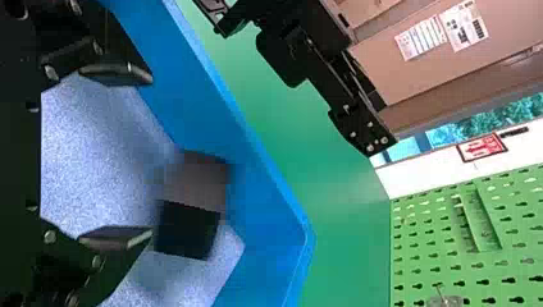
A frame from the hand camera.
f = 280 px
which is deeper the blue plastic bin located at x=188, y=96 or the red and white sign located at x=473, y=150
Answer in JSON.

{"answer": "red and white sign"}

